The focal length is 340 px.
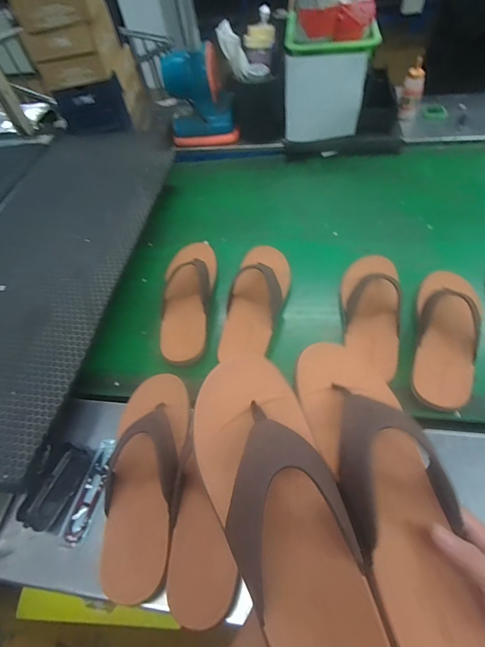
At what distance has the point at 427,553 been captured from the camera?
28.8 centimetres

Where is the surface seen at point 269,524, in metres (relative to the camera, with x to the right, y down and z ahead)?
(0.022, 0.167, 0.285)

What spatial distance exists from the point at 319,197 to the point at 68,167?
0.656 m

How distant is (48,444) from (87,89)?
0.925 meters

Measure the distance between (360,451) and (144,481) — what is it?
313 mm

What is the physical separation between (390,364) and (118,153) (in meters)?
0.851

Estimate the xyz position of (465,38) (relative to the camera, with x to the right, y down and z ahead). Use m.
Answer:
(0.678, -0.866, 1.048)

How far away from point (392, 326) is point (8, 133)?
1.241 metres

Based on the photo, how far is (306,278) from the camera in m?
0.705

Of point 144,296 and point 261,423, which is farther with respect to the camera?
point 144,296

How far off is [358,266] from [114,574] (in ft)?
1.972

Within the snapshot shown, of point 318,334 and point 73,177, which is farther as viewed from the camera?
point 73,177

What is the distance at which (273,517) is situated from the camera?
0.943 feet

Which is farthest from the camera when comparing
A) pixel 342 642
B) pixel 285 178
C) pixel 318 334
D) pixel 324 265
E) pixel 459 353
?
pixel 285 178

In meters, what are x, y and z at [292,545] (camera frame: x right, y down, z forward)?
(0.041, 0.180, 0.279)

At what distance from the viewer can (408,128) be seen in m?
0.940

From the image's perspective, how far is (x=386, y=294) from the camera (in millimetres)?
571

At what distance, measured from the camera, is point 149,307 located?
0.728 m

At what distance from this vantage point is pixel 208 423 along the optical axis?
1.044ft

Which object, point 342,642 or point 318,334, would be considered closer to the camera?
point 342,642

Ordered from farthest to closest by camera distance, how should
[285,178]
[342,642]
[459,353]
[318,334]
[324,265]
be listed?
[285,178]
[324,265]
[318,334]
[459,353]
[342,642]

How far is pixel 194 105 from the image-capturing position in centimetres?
96.6

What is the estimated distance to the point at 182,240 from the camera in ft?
2.760
